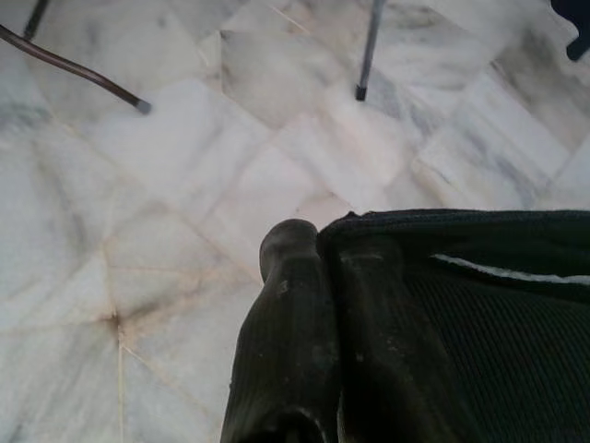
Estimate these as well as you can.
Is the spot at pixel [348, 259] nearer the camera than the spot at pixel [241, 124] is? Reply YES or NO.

YES

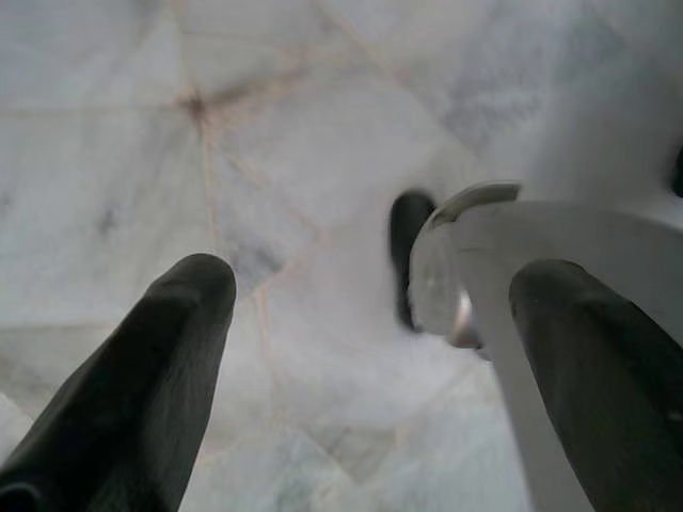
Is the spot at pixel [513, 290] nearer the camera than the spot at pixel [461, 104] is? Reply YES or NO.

YES

